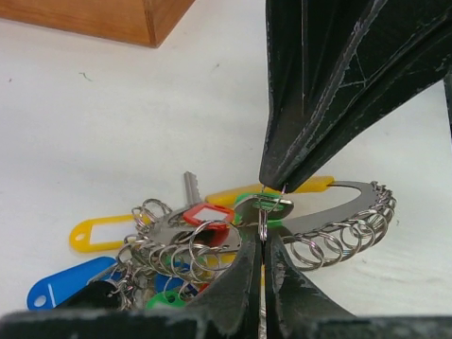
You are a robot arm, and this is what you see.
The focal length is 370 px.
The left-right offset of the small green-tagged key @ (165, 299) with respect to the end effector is 48 millimetres left.
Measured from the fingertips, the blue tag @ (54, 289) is 123 millimetres away.
